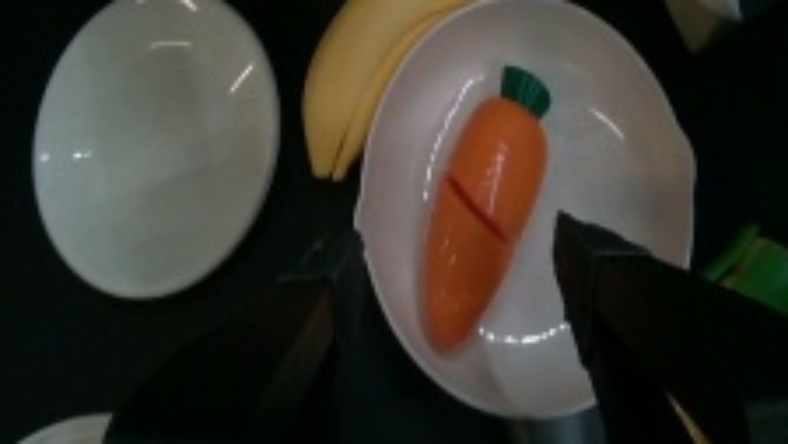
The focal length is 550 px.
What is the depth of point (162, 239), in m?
0.222
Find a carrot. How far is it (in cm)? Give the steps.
Position in the image: (492, 201)
Edges: (433, 207), (518, 241)
Size in pixels = sqrt((518 - 433)**2 + (241 - 207)**2) = 92 px
Real size ~ 3.2 cm
Distance from the camera = focal length * real size / size in pixels = 550 * 3.2 / 92 = 19.1 cm
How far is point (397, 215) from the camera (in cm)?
21.3
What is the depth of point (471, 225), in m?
0.196
